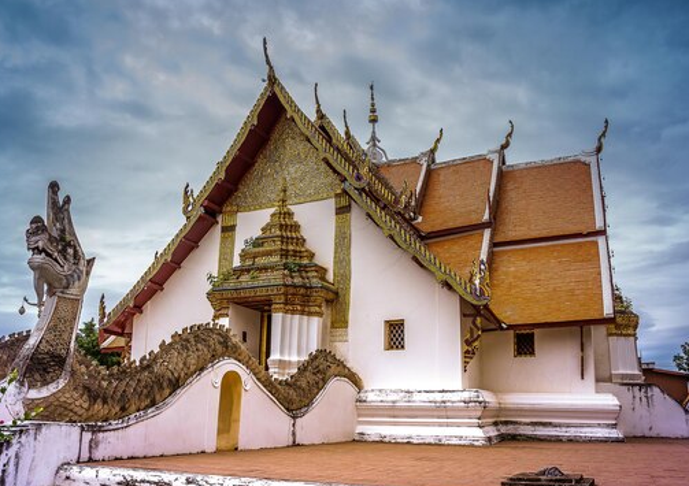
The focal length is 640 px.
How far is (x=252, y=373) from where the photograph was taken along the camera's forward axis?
696cm

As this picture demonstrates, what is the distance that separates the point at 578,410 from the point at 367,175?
197 inches

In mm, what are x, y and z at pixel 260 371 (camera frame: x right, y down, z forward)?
(-936, 1442, 7167)

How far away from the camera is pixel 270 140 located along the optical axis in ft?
38.6

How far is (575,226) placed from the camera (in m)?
11.1

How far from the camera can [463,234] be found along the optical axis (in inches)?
450

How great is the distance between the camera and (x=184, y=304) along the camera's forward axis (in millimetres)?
11436

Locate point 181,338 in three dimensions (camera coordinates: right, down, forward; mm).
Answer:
(-1614, 949, 6321)

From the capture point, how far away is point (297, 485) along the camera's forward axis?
3.62m

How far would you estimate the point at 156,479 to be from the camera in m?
3.93

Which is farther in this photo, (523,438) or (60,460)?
(523,438)

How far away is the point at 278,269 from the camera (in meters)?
10.0

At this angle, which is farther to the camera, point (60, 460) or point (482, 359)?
point (482, 359)

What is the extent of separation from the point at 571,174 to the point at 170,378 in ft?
30.6

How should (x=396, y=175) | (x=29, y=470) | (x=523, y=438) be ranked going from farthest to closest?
(x=396, y=175) → (x=523, y=438) → (x=29, y=470)

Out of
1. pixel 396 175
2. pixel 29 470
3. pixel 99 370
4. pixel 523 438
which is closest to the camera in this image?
pixel 29 470

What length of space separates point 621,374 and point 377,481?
11450 millimetres

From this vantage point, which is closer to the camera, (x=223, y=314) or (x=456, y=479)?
(x=456, y=479)

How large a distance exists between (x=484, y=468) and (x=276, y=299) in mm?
5051

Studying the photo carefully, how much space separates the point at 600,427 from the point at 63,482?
27.2 feet

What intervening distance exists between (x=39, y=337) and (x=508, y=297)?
7.51 m

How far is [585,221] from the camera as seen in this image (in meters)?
11.2

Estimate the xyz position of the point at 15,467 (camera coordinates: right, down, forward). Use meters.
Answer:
(-2.00, 1.37, 3.85)
